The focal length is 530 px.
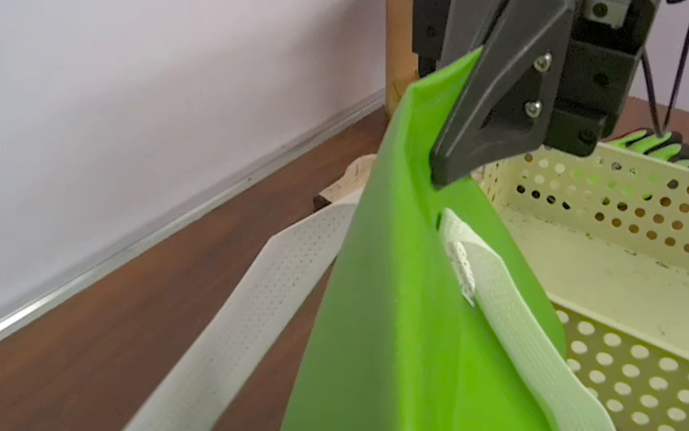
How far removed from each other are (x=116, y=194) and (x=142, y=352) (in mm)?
150

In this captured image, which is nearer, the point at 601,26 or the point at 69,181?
the point at 601,26

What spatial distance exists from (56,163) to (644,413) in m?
0.44

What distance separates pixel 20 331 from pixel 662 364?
42.5 centimetres

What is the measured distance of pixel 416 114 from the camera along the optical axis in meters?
0.17

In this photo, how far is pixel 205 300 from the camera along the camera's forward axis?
0.41m

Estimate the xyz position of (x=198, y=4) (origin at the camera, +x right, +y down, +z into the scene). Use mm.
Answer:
(-128, -173, 480)

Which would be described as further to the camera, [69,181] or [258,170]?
[258,170]

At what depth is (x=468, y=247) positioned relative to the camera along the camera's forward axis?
171 mm

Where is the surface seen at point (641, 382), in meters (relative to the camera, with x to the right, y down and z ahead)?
(0.174, 0.092, 0.303)

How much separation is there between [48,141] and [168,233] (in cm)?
11.7

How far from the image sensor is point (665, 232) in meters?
0.45

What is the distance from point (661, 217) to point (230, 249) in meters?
0.38

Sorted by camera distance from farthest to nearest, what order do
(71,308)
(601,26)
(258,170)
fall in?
1. (258,170)
2. (71,308)
3. (601,26)

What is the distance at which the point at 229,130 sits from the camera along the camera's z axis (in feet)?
1.80

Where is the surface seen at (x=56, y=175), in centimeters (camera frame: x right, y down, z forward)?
(-22.2, -2.8, 42.4)

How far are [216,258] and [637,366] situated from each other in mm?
320

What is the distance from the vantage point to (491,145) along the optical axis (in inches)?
8.28

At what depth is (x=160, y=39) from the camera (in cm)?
46.0

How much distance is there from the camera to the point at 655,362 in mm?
290

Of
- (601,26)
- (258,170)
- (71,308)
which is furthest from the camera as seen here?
(258,170)

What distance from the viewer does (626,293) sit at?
17.04 inches
